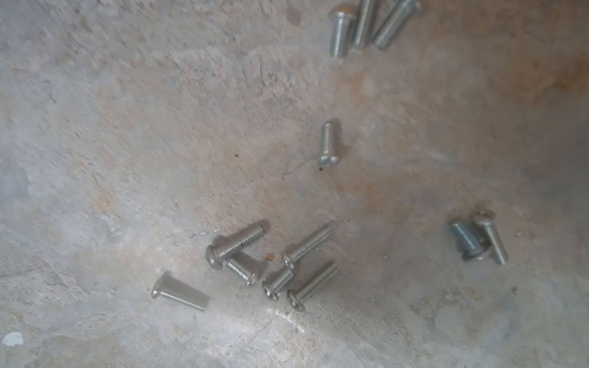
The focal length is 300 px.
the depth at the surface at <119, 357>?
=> 12.3 cm
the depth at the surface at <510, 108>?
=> 11.8 cm
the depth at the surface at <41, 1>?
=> 10.7 cm
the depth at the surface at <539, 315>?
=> 12.9 cm
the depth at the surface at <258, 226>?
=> 11.6 cm
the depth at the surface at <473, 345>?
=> 12.9 cm
